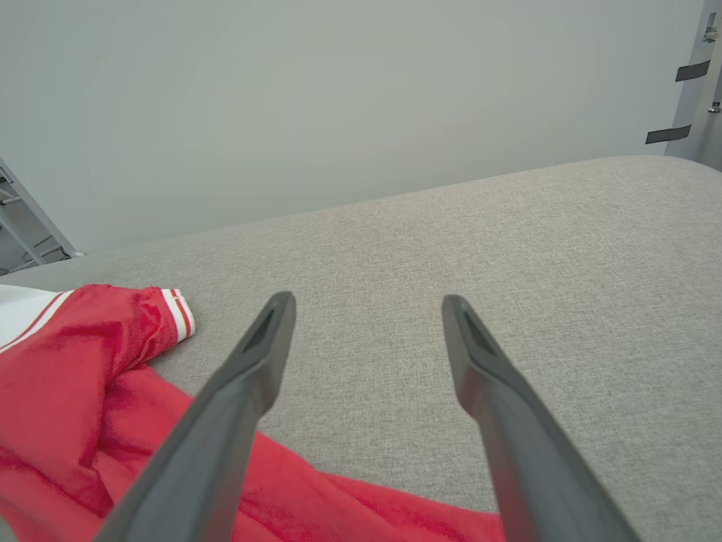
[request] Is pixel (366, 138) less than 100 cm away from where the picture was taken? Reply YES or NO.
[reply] YES
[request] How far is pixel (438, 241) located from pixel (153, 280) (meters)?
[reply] about 0.298 m
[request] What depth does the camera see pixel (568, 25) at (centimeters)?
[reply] about 49.5 cm
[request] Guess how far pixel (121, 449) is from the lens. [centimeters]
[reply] about 22.1 cm
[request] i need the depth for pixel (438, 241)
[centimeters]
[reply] about 34.0 cm
